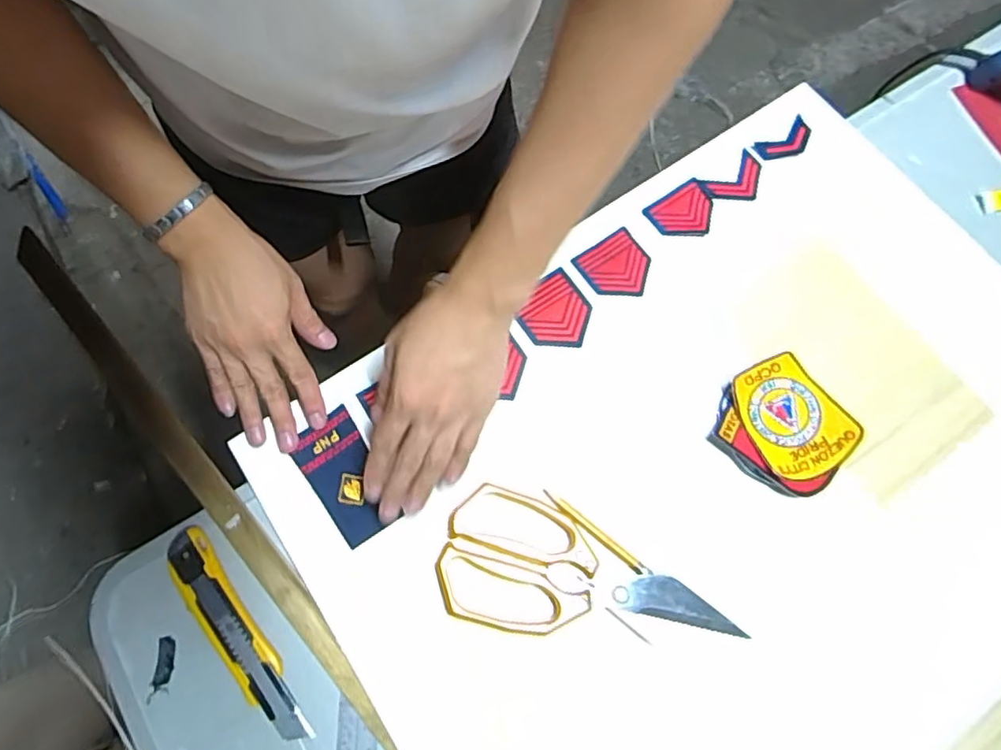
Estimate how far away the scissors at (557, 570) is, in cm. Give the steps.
Edges: (435, 574), (747, 634)
Physical size across the line of sight ≈ 24.1 cm
Size in the image = √((747 - 435)² + (634 - 574)²) = 318 px
Focal length ≈ 610 px
Depth = focal length · physical size / size in the image = 610 · 24.1 / 318 = 46.2 cm
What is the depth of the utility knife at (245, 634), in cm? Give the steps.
Edges: (176, 533), (301, 739)
Physical size across the line of sight ≈ 17.7 cm
Size in the image = √((301 - 176)² + (739 - 533)²) = 241 px
Depth = focal length · physical size / size in the image = 610 · 17.7 / 241 = 44.8 cm
